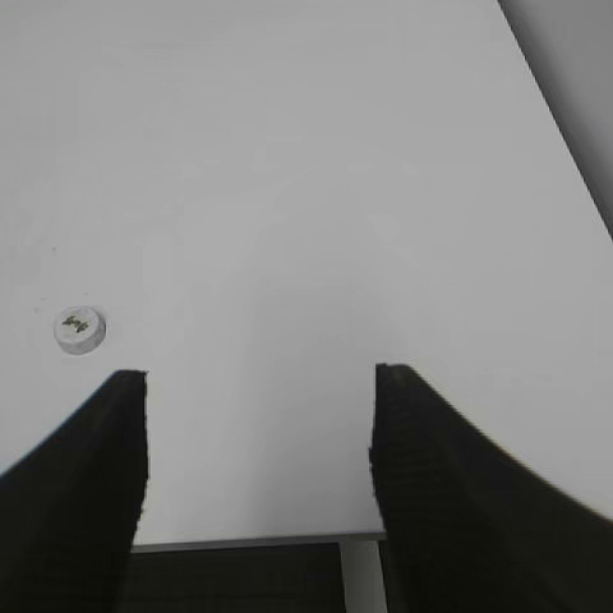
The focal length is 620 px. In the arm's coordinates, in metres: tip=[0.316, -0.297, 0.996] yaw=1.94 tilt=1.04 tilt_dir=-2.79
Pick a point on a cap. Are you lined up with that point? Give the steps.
Cap: pixel (82, 327)
Going straight down, the gripper lands at: (245, 606)
Offset right in the picture ~ -0.101 m
Offset up in the picture ~ 0.156 m
Picture right, in the arm's axes = (cos(yaw), sin(yaw)) = (cos(1.94), sin(1.94)) = (-0.361, 0.933)
Picture up, in the arm's axes = (-sin(yaw), cos(yaw)) = (-0.933, -0.361)
Move = offset right * picture right + offset up * picture up = -0.101 * (-0.361, 0.933) + 0.156 * (-0.933, -0.361) = (-0.109, -0.151) m
Goal = tip + move = (0.316, -0.297) + (-0.109, -0.151) = (0.207, -0.448) m
Length of the move = sqrt((-0.109)**2 + (-0.151)**2) = 0.186 m
Lined up (within 0.02 m)? 0.186 >= 0.02, so no
